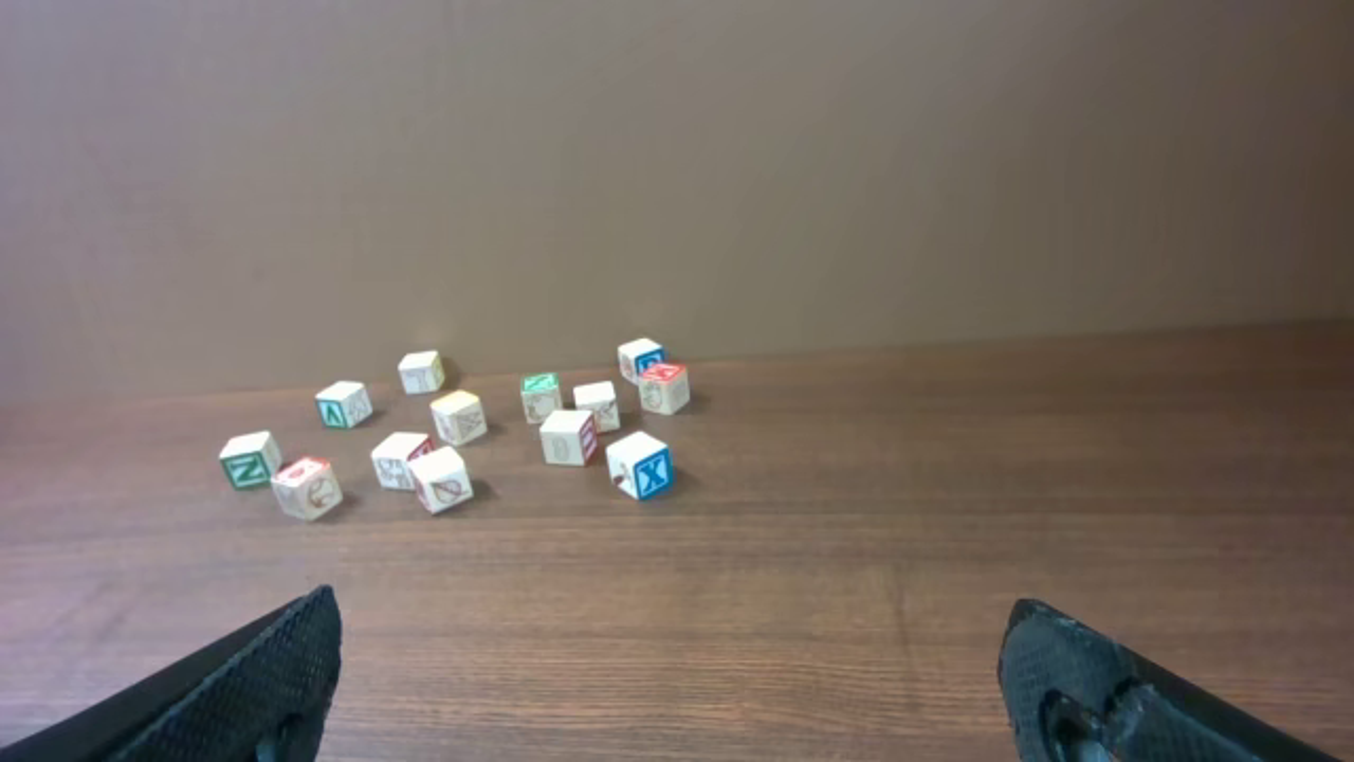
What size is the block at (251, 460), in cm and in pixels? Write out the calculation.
Physical size ≈ 4.0 cm
Endpoints: (246, 434), (256, 486)
Size in pixels = √((256 - 246)² + (486 - 434)²) = 53 px
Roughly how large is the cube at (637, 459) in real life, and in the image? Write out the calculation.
Physical size ≈ 4.2 cm
Endpoints: (626, 437), (655, 494)
Size in pixels = √((655 - 626)² + (494 - 437)²) = 64 px
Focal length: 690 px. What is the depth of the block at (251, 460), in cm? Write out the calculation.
Depth = focal length × physical size / size in pixels = 690 × 4.0 / 53 = 52.1 cm
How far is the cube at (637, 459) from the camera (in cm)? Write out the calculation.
Depth = focal length × physical size / size in pixels = 690 × 4.2 / 64 = 45.3 cm
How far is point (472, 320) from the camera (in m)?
0.647
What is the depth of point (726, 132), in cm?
55.8
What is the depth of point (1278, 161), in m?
0.533
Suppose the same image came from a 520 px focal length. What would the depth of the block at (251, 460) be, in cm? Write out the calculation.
Depth = focal length × physical size / size in pixels = 520 × 4.0 / 53 = 39.2 cm
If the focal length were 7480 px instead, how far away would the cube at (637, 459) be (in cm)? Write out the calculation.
Depth = focal length × physical size / size in pixels = 7480 × 4.2 / 64 = 490.9 cm
